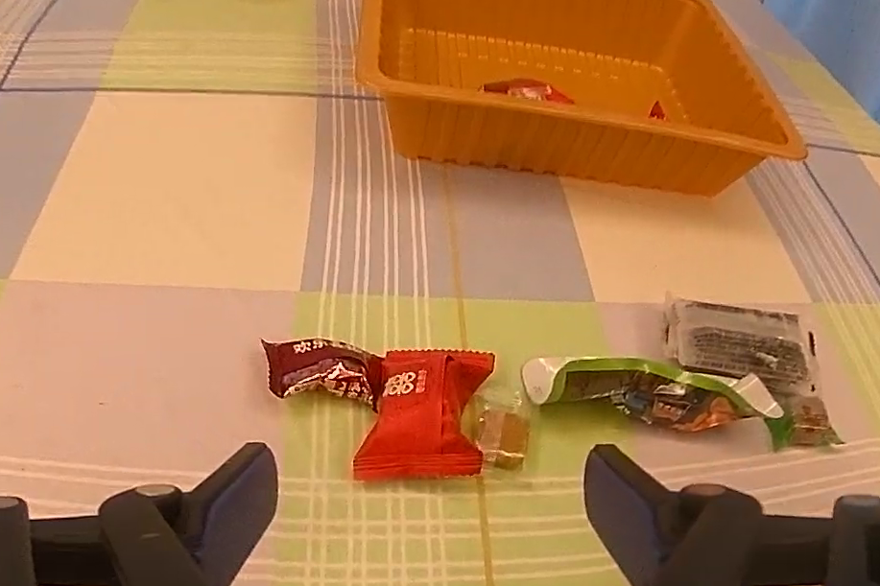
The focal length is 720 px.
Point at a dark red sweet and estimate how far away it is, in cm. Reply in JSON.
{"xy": [319, 369], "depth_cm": 28.4}
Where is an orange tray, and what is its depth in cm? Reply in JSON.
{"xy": [578, 147], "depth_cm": 40.1}
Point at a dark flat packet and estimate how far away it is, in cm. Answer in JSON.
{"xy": [738, 339], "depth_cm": 32.5}
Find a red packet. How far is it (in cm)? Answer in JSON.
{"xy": [419, 415], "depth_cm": 26.5}
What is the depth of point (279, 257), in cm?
34.6
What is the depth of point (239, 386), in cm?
29.0
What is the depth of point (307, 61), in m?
0.478
